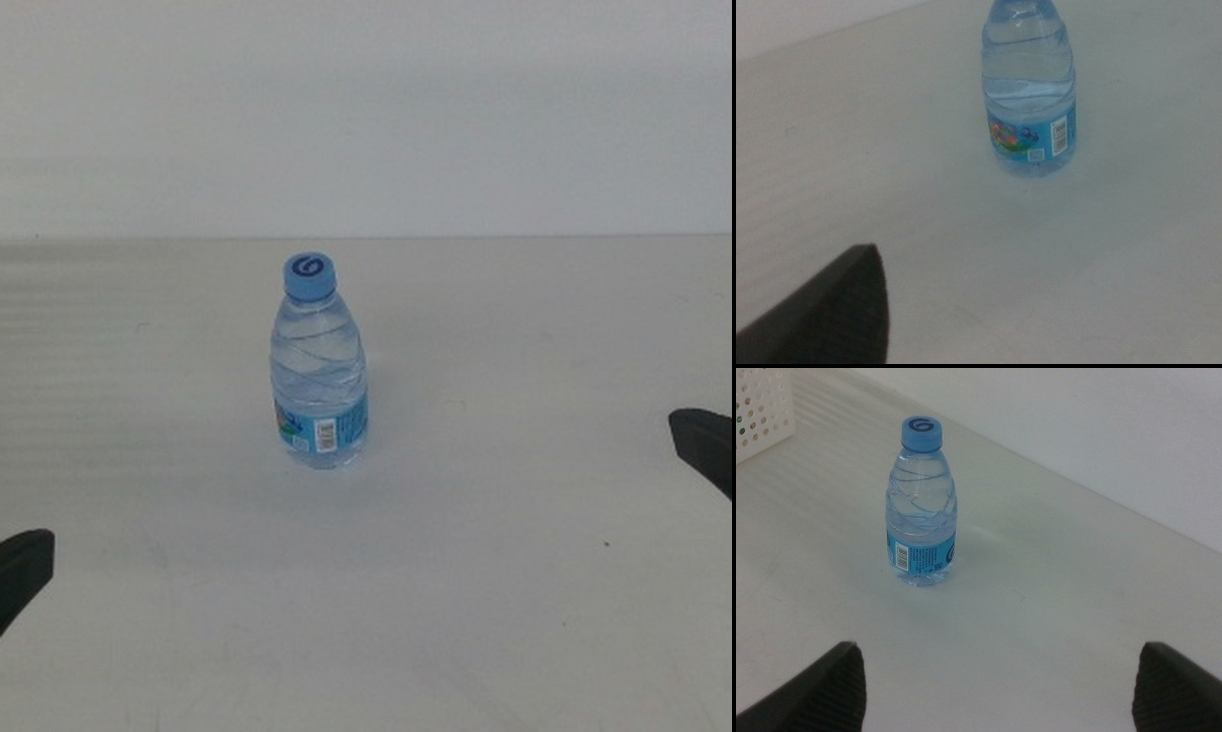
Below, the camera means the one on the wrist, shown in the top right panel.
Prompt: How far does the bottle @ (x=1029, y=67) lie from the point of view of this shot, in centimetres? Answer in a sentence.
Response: The bottle @ (x=1029, y=67) lies at roughly 38.6 cm from the camera.

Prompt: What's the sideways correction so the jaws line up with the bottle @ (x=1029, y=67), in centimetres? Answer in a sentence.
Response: The lateral shift required before the jaws line up with the bottle @ (x=1029, y=67) is 2.0 cm to the left.

